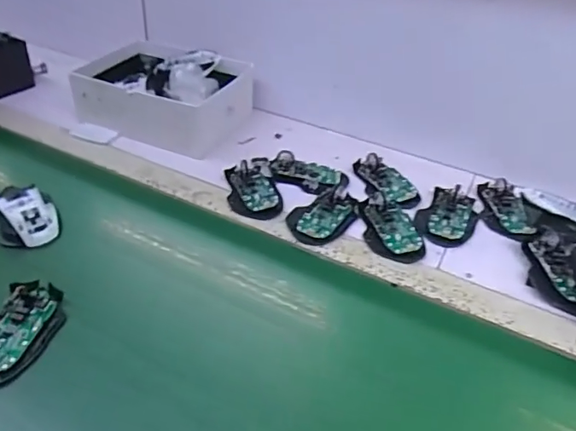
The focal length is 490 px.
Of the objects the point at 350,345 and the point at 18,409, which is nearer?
the point at 18,409

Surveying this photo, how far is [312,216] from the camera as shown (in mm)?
641

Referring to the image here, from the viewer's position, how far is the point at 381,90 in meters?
0.873

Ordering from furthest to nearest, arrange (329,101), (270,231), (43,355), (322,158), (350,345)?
1. (329,101)
2. (322,158)
3. (270,231)
4. (350,345)
5. (43,355)

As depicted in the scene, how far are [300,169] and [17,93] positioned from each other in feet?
1.881

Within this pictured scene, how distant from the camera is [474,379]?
497mm

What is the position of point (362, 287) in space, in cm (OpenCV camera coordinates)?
(8.4, 8.2, 56.0)

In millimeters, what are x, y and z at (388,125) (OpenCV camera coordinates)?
(174, -156, 858)

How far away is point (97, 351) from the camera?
469 mm

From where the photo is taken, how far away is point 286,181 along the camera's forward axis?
2.333 ft

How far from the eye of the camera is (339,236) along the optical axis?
62.7cm

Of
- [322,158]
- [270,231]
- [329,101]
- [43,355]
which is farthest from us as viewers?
[329,101]

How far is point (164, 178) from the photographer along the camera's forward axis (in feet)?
2.249

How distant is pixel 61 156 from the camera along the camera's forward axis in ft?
2.410

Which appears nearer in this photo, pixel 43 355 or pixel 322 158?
pixel 43 355

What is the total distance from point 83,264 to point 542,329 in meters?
0.507

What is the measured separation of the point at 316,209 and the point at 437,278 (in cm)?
17.5

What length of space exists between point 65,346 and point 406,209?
463 mm

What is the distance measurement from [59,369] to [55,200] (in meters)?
0.257

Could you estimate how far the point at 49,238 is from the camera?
57.5 centimetres

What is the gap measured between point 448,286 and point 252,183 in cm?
28.7

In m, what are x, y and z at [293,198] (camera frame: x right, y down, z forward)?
(0.007, -0.023, 0.677)

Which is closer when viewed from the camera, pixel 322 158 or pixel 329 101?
pixel 322 158
